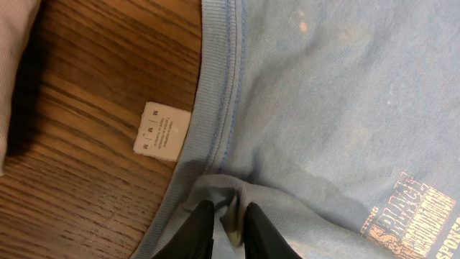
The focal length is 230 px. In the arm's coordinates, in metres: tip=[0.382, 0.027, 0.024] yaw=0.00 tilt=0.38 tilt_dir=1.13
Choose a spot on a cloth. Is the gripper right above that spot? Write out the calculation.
Cloth: pixel (18, 25)
Spot straight below the gripper: (221, 190)
Offset right in the picture ≈ -0.076 m
Offset up in the picture ≈ 0.072 m
Picture right, in the arm's axes = (cos(yaw), sin(yaw)) = (cos(0.00), sin(0.00)) = (1.000, 0.000)
Picture up, in the arm's axes = (-sin(yaw), cos(yaw)) = (0.000, 1.000)
Move = offset right × picture right + offset up × picture up = -0.076 × (1.000, 0.000) + 0.072 × (0.000, 1.000) = (-0.076, 0.072) m
Target = tip + move = (0.382, 0.027) + (-0.076, 0.072) = (0.306, 0.099) m
Length of the move = √((-0.076)² + 0.072²) = 0.105 m
Lined up (within 0.02 m)? 0.105 ≥ 0.02, so no
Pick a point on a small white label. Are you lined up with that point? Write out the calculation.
Small white label: pixel (165, 121)
Spot straight below the gripper: (221, 190)
Offset right in the picture ≈ -0.027 m
Offset up in the picture ≈ 0.035 m
Picture right, in the arm's axes = (cos(yaw), sin(yaw)) = (cos(0.00), sin(0.00)) = (1.000, 0.000)
Picture up, in the arm's axes = (-sin(yaw), cos(yaw)) = (0.000, 1.000)
Move = offset right × picture right + offset up × picture up = -0.027 × (1.000, 0.000) + 0.035 × (0.000, 1.000) = (-0.027, 0.035) m
Target = tip + move = (0.382, 0.027) + (-0.027, 0.035) = (0.355, 0.062) m
Length of the move = √((-0.027)² + 0.035²) = 0.044 m
Lined up (within 0.02 m)? 0.044 ≥ 0.02, so no
